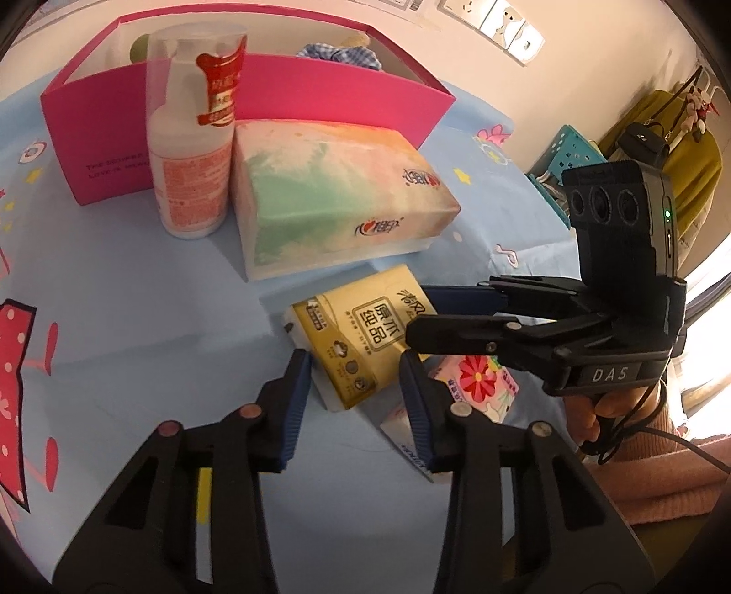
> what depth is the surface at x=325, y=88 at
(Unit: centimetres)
13.7 cm
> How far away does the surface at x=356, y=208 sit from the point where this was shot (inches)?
4.9 in
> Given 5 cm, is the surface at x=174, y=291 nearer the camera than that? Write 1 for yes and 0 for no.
0
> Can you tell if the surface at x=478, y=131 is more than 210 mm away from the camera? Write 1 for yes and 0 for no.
1
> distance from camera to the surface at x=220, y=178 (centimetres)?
12.3 cm
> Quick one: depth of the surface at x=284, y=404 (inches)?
3.2 in
